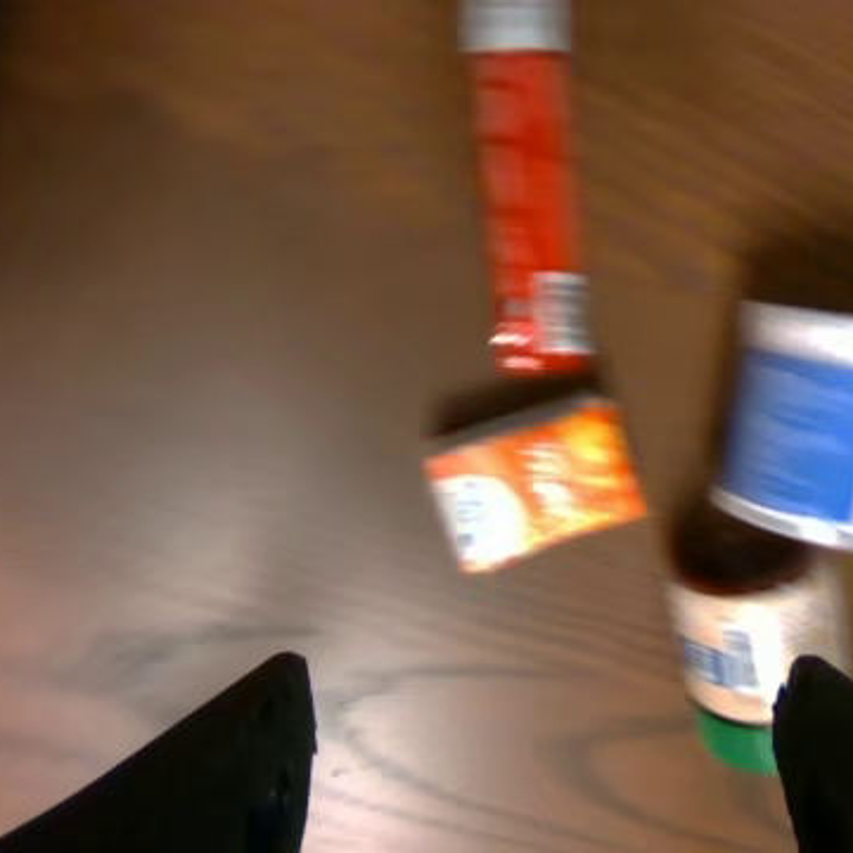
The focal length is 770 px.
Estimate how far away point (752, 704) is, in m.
0.303
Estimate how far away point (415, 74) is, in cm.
29.1
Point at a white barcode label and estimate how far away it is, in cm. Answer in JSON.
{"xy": [562, 297], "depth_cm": 30.9}
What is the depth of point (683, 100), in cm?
31.3
